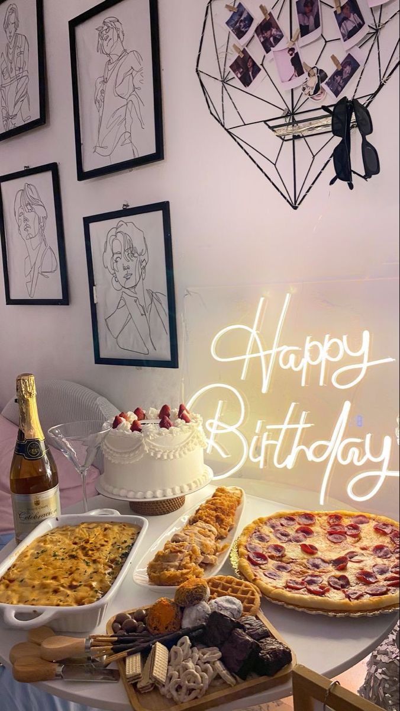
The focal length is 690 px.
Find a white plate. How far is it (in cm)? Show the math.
Pixel: (154, 498)
Edges: (99, 493), (209, 483)
Span in pixels = sqrt((209 - 99)**2 + (493 - 483)**2) = 110 px
True span ~ 22.4 cm
Distance = focal length * true span / span in pixels = 690 * 22.4 / 110 = 140.5 cm
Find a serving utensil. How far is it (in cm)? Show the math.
Pixel: (60, 671)
Edges: (13, 668), (118, 675)
Span in pixels = sqrt((118 - 13)**2 + (675 - 668)**2) = 105 px
True span ~ 14.7 cm
Distance = focal length * true span / span in pixels = 690 * 14.7 / 105 = 96.6 cm
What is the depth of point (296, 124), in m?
1.181
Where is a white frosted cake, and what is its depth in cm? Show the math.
Pixel: (155, 454)
Edges: (103, 470), (205, 438)
Span in pixels = sqrt((205 - 103)**2 + (470 - 438)**2) = 107 px
True span ~ 20.6 cm
Distance = focal length * true span / span in pixels = 690 * 20.6 / 107 = 132.8 cm
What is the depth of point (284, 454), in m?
1.274
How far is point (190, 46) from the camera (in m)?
1.373
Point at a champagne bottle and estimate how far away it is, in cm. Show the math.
Pixel: (31, 466)
Edges: (27, 373), (32, 528)
Span in pixels = sqrt((32 - 27)**2 + (528 - 373)**2) = 155 px
True span ~ 28.6 cm
Distance = focal length * true span / span in pixels = 690 * 28.6 / 155 = 127.3 cm
